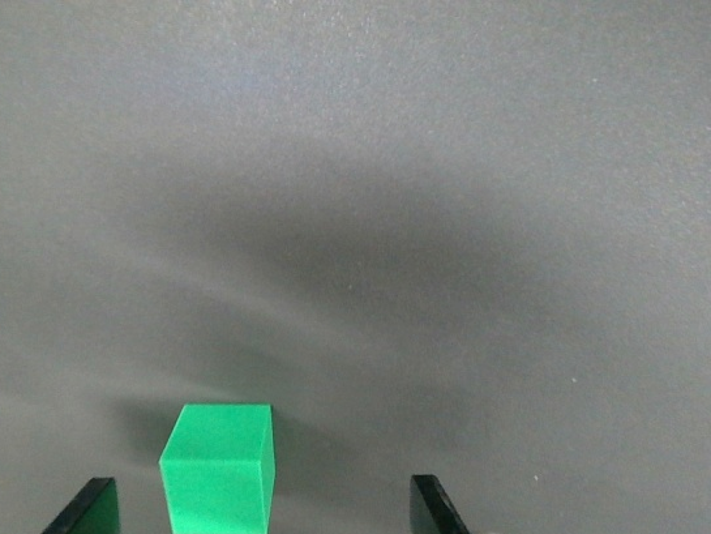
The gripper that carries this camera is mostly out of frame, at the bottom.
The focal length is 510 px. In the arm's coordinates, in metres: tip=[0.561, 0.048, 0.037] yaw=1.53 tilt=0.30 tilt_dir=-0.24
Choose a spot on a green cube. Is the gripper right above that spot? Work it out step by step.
Green cube: at (219, 471)
Going straight down, the gripper lands at: (271, 476)
Error right in the picture ≈ -0.017 m
Error up in the picture ≈ 0.007 m
Picture right, in the arm's axes = (cos(yaw), sin(yaw)) = (cos(1.53), sin(1.53)) = (0.041, 0.999)
Picture up, in the arm's axes = (-sin(yaw), cos(yaw)) = (-0.999, 0.041)
Move = error right * picture right + error up * picture up = -0.017 * (0.041, 0.999) + 0.007 * (-0.999, 0.041) = (-0.008, -0.017) m
New position = tip + move = (0.561, 0.048) + (-0.008, -0.017) = (0.553, 0.031) m
Length of the move = sqrt((-0.008)^2 + (-0.017)^2) = 0.019 m
Lined up (within 0.02 m)? 0.019 < 0.02, so yes
